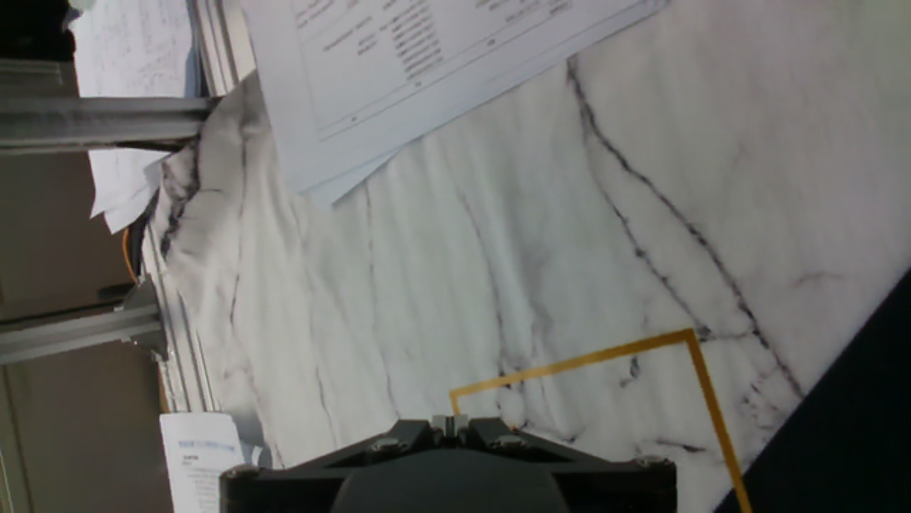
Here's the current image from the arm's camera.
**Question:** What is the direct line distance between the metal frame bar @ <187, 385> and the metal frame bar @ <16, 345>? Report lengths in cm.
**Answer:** 16.0

